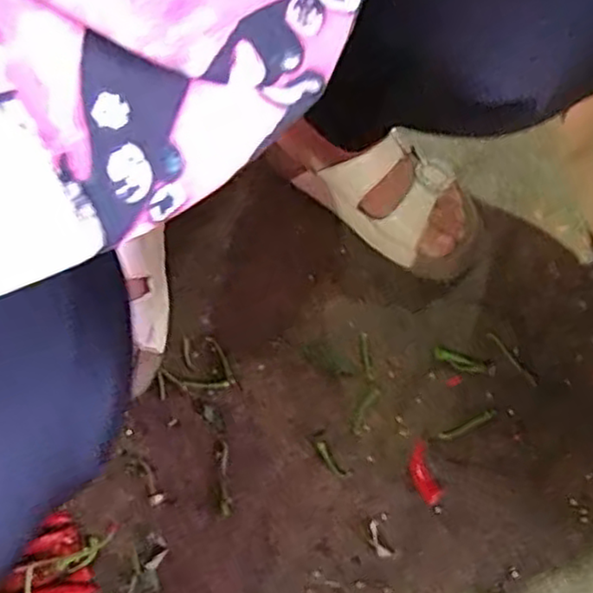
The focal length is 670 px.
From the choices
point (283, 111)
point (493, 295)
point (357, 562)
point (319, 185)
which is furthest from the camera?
point (319, 185)

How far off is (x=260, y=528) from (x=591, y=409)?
12.05 inches

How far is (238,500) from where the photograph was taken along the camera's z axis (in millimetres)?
575

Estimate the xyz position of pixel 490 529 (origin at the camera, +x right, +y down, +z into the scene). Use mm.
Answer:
(160, 192, 526)

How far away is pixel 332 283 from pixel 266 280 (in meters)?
0.067

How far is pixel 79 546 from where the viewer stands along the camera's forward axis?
57.6 centimetres

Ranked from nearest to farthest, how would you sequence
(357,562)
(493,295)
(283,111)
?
1. (283,111)
2. (357,562)
3. (493,295)

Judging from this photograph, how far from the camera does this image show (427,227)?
0.637 metres

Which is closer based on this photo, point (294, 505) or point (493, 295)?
point (294, 505)

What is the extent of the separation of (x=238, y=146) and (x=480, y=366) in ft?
1.215

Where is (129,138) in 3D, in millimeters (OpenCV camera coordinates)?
(-60, -59, 274)

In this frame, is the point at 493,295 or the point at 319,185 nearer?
the point at 493,295

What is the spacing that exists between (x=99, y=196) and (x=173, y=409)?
385 mm

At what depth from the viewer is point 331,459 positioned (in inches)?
22.82

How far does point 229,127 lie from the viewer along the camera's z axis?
306 mm

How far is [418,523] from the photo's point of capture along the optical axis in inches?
21.16

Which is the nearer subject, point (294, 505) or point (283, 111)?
point (283, 111)

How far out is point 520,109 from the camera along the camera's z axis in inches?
14.07

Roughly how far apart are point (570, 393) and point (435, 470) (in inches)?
5.64

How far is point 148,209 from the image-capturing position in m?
0.289

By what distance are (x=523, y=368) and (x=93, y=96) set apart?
1.494 feet

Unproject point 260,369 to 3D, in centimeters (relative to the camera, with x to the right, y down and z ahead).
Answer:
(-2.9, 6.9, 63.6)

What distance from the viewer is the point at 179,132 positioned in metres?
0.291
